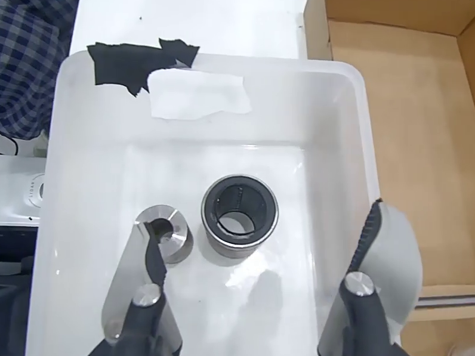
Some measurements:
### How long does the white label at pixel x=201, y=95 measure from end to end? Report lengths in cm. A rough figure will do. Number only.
7

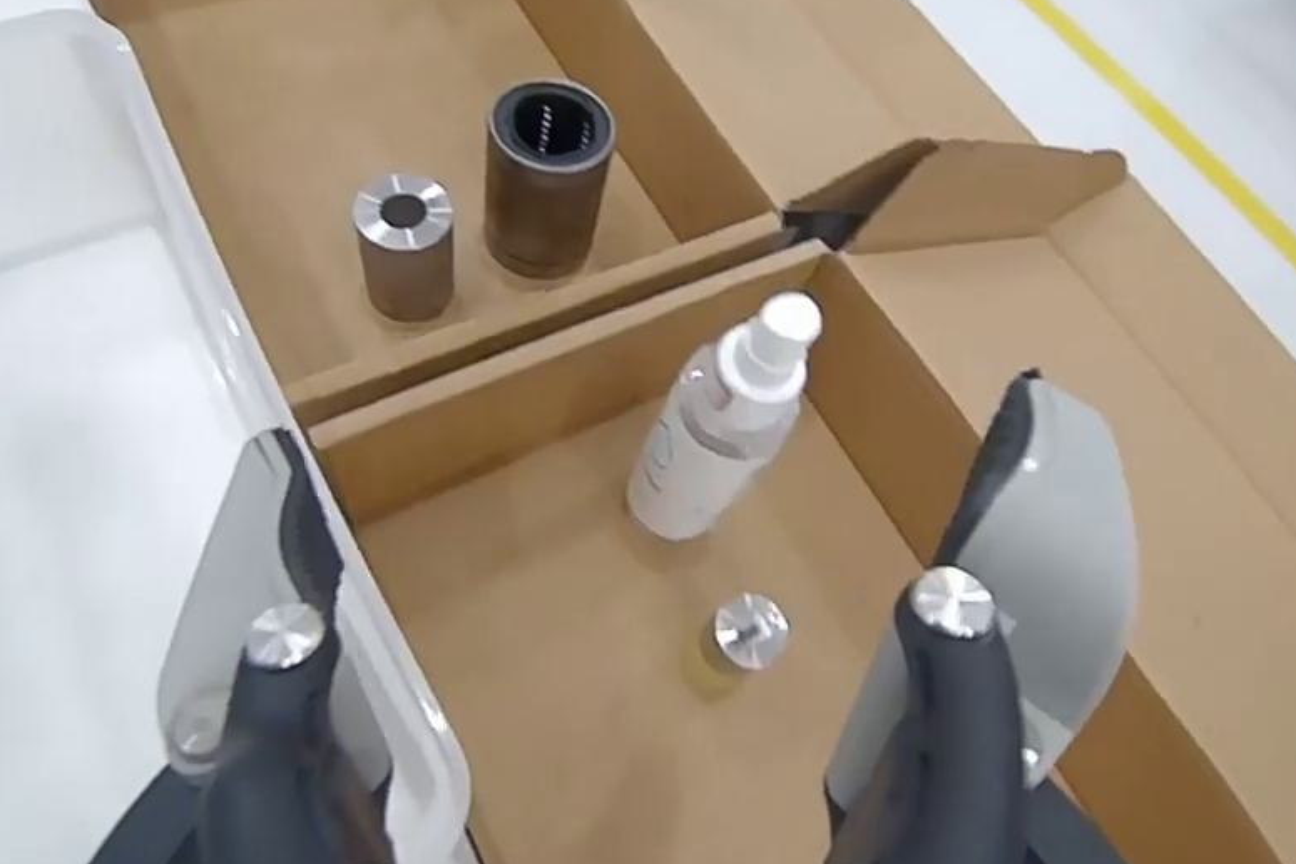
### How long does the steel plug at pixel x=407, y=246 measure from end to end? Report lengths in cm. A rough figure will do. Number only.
6

